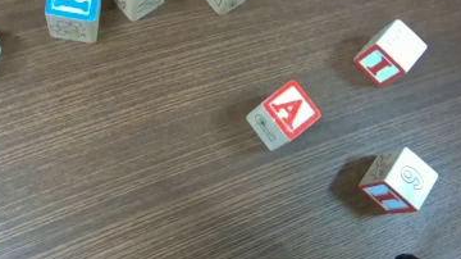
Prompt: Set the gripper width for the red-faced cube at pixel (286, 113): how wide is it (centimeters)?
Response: 4

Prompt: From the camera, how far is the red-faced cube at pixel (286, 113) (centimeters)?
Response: 25

